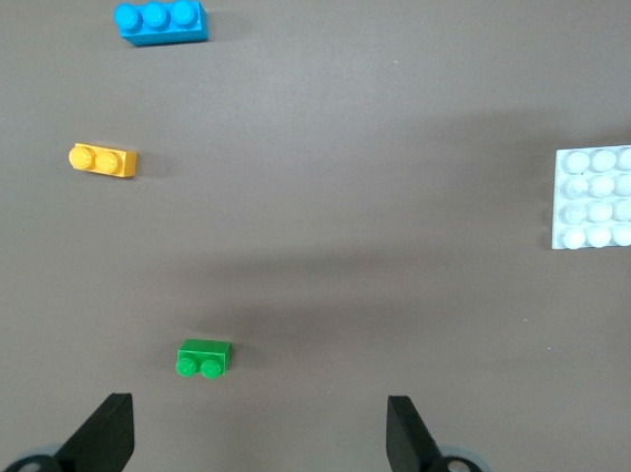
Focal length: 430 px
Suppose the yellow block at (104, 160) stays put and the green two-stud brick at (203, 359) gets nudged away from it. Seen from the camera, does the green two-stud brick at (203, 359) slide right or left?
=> right
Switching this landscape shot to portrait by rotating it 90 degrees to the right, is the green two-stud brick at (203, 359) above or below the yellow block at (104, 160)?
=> below
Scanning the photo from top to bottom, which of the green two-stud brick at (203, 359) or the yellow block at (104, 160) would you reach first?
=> the yellow block
